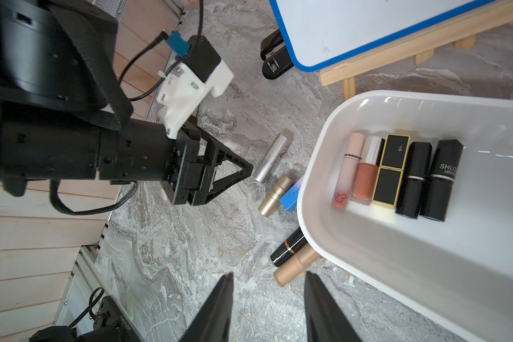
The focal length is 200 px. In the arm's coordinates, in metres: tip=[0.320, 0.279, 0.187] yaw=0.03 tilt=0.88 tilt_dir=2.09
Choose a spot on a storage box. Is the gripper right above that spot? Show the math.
Storage box: at (503, 128)
Going straight down, the gripper lands at: (333, 263)
Error right in the picture ≈ 0.144 m
Error up in the picture ≈ 0.107 m
Picture right, in the arm's axes = (cos(yaw), sin(yaw)) = (cos(0.03), sin(0.03)) = (1.000, 0.030)
Picture up, in the arm's axes = (-sin(yaw), cos(yaw)) = (-0.030, 1.000)
Move = error right × picture right + error up × picture up = 0.144 × (1.000, 0.030) + 0.107 × (-0.030, 1.000) = (0.141, 0.111) m
New position = tip + move = (0.320, 0.279) + (0.141, 0.111) = (0.461, 0.390) m
Length of the move = √(0.141² + 0.111²) = 0.179 m
Lined up (within 0.02 m)? 0.179 ≥ 0.02, so no
